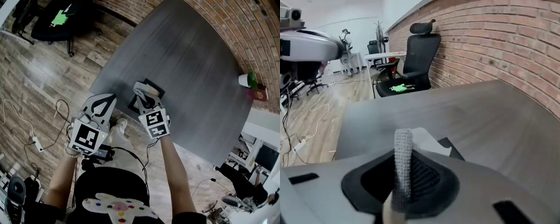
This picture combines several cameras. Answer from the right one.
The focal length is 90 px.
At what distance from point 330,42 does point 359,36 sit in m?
4.46

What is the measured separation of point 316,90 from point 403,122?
3.42 meters

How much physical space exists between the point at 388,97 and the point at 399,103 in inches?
1.88

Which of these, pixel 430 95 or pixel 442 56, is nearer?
pixel 430 95

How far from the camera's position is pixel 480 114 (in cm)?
23.2

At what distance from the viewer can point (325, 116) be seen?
3.604ft

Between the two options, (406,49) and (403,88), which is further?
(406,49)

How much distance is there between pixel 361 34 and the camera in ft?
8.30

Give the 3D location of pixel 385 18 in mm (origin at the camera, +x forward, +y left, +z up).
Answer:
(2191, 1083, 3249)

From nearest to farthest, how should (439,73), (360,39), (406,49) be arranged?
(439,73)
(406,49)
(360,39)

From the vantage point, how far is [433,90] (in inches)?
12.55

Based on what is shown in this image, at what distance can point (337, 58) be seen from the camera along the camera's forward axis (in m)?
0.07

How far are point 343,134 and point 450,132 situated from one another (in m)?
0.21

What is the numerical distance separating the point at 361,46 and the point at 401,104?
4345 millimetres

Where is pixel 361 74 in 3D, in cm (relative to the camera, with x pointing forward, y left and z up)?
(281.2, 207.3, 134.5)

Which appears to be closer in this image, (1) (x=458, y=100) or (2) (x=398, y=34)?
(1) (x=458, y=100)

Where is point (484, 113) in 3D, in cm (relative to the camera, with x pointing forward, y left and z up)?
(23.8, -17.4, -0.6)

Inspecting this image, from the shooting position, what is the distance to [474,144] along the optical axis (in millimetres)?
164

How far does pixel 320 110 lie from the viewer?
1.18 metres

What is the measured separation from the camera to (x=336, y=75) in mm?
2813

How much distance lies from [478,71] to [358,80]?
2.97m

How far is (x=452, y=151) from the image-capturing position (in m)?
0.14

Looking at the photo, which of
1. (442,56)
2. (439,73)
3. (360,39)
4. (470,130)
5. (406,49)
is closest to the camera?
(470,130)
